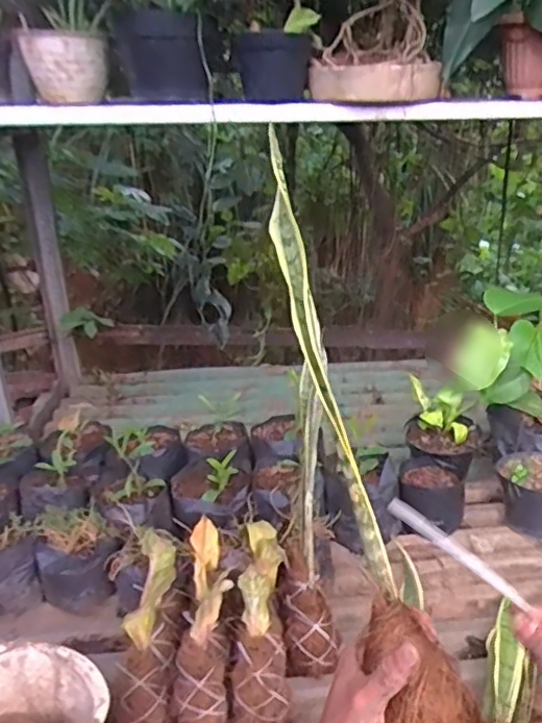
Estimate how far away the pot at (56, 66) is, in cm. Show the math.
Edges: (18, 46), (106, 46)
True size ≈ 18.1 cm
Size in the image = 106 - 18 = 88 px
Focal length ≈ 650 px
Distance = focal length × true size / size in the image = 650 × 18.1 / 88 = 133.7 cm
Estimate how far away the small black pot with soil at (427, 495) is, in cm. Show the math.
Edges: (401, 465), (464, 512)
True size ≈ 16.2 cm
Size in the image = √((464 - 401)² + (512 - 465)²) = 79 px
Distance = focal length × true size / size in the image = 650 × 16.2 / 79 = 133.3 cm
